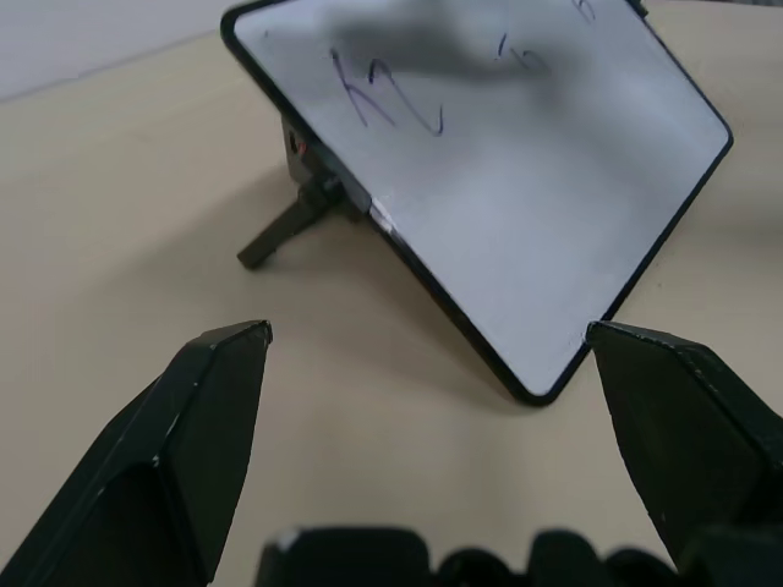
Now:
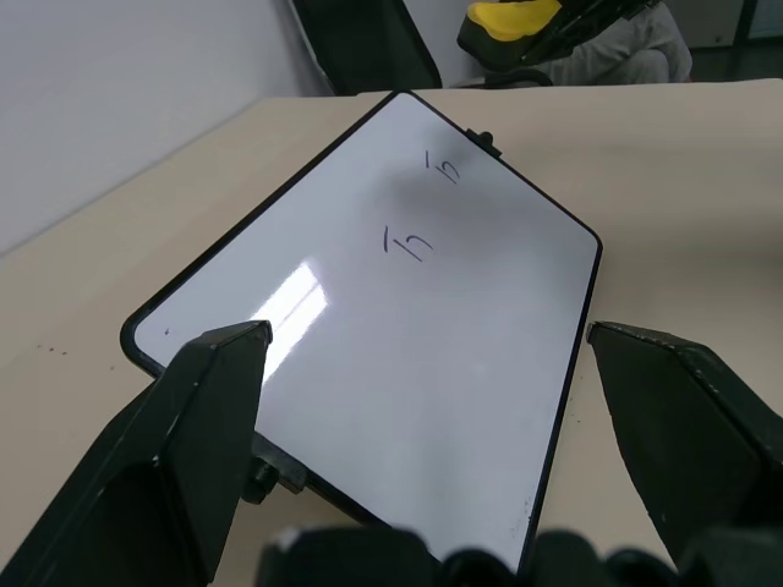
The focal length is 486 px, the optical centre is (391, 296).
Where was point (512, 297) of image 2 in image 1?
[620, 146]
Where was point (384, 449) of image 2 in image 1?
[454, 219]
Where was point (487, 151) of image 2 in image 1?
[634, 6]
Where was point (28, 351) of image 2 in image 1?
[123, 134]
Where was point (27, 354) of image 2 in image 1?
[121, 135]
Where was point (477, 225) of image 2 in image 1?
[601, 69]
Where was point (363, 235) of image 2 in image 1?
[480, 30]
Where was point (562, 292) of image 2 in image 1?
[675, 164]
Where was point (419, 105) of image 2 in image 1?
out of view
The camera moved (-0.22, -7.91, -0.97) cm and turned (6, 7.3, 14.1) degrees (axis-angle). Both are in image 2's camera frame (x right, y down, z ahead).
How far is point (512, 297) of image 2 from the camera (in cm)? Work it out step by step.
In image 1: (620, 146)
Lens distortion: small
Corrected for the turn = (620, 146) rotated by (-6, -7.3, -14.1) degrees = (510, 165)
Disparity in y = 165 − 297 = -132 px
Pixels from centre = 165 − 296 = -131 px
Depth = (focal length × move down − pixels from centre × move ahead) ÷ disparity = (486 × (-7.91) − (-131) × (-0.97)) ÷ (-132) = (-3844.26 − 127.07) ÷ (-132) = -3971.33 ÷ (-132) = 30.1 cm
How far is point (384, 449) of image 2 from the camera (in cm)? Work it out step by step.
In image 1: (454, 219)
Lens distortion: small
Corrected for the turn = (454, 219) rotated by (-6, -7.3, -14.1) degrees = (378, 265)
Disparity in y = 265 − 449 = -184 px
Pixels from centre = 265 − 296 = -31 px
Depth = (focal length × move down − pixels from centre × move ahead) ÷ disparity = (486 × (-7.91) − (-31) × (-0.97)) ÷ (-184) = (-3844.26 − 30.07) ÷ (-184) = -3874.33 ÷ (-184) = 21.1 cm
